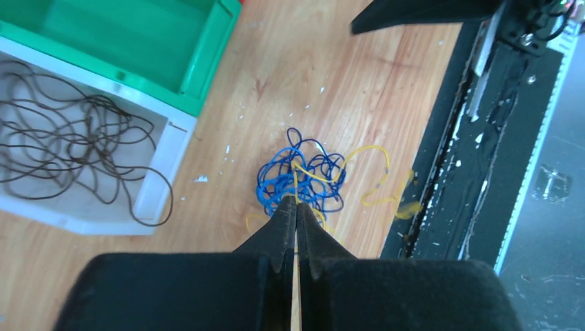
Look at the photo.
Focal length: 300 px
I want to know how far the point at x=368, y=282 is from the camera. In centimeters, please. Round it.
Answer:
3
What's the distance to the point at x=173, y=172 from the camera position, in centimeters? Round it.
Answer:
28
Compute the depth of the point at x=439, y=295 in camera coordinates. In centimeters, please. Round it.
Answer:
3
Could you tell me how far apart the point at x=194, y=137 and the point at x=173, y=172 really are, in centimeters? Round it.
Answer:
5
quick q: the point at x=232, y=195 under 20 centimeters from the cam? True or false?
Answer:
False.
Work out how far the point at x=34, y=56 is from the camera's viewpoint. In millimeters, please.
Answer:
221
